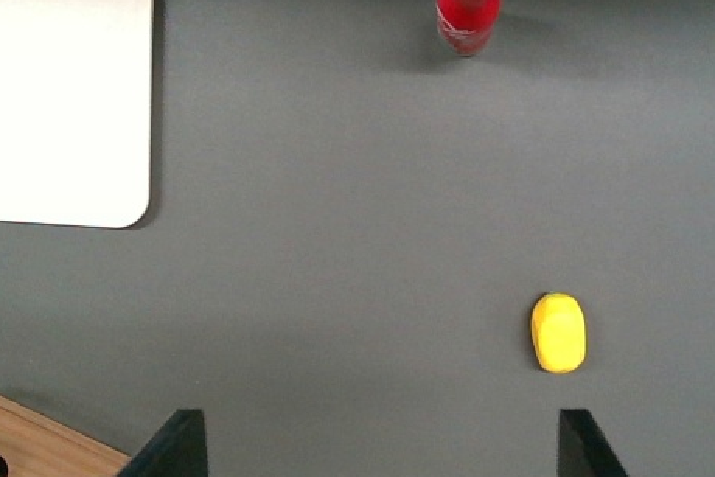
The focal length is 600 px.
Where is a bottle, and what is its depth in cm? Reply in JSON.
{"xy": [470, 0], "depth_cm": 43.5}
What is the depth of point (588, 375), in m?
0.621
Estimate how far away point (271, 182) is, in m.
0.617
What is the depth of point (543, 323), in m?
0.585
